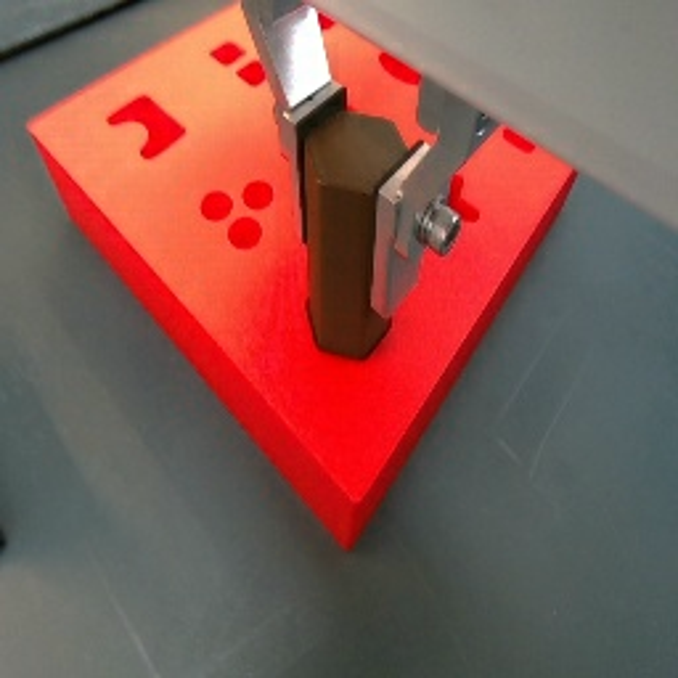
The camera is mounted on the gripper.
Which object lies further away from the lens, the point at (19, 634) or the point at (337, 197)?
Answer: The point at (19, 634), it's more distant.
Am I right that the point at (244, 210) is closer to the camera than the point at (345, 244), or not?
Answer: Nope.
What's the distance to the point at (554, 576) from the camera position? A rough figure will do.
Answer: Its depth is about 18 cm.
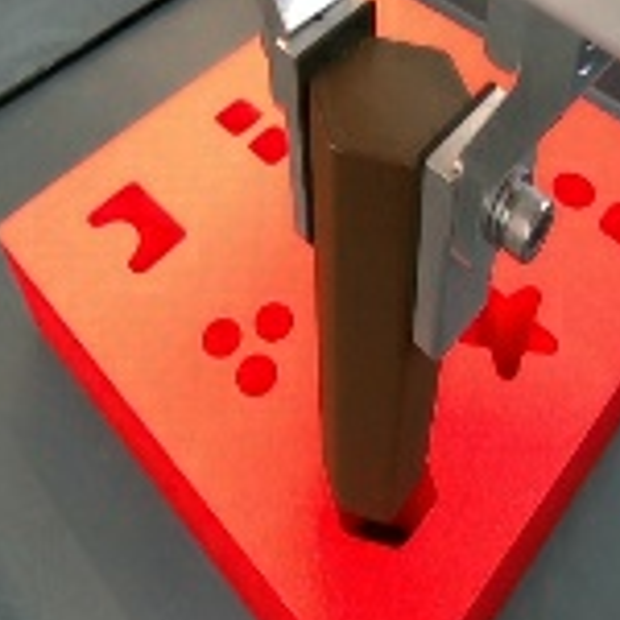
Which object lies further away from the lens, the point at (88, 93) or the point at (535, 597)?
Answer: The point at (88, 93), it's more distant.
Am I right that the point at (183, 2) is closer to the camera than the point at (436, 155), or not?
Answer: Nope.
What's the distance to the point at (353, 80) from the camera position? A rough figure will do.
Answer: Its depth is about 14 cm.
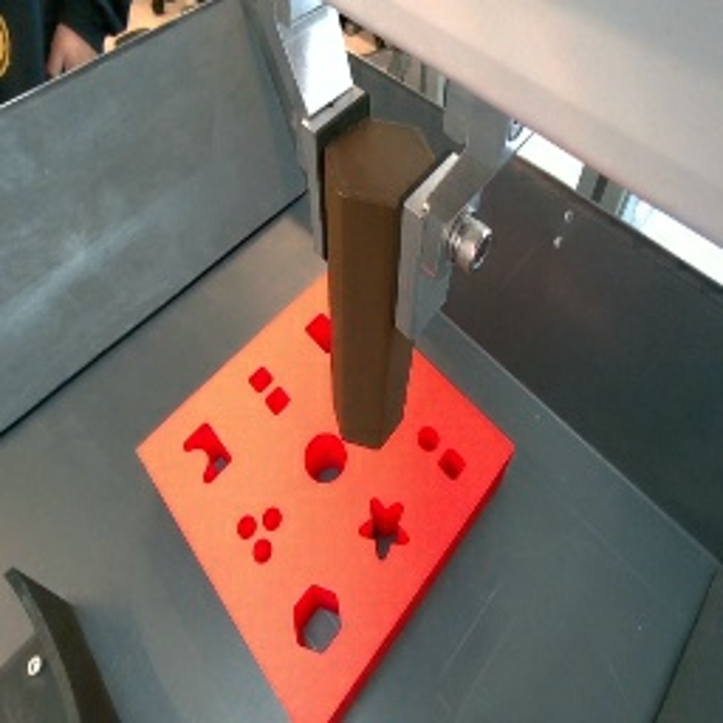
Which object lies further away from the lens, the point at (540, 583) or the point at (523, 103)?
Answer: The point at (540, 583), it's more distant.
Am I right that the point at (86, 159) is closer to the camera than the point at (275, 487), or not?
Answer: Nope.
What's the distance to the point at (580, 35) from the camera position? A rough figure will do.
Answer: Its depth is about 6 cm.
